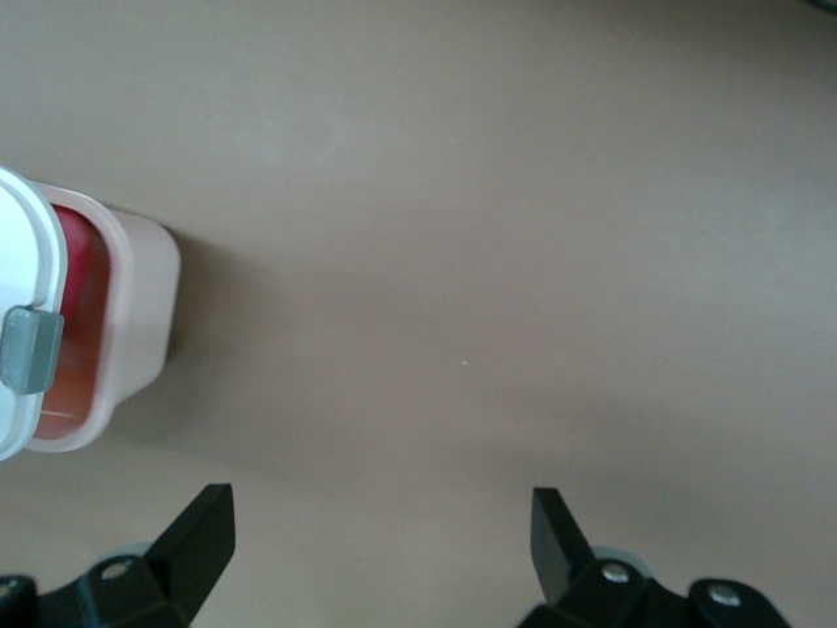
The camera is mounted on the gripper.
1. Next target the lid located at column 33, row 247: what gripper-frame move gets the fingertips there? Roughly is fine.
26 cm left, 9 cm up, 20 cm forward
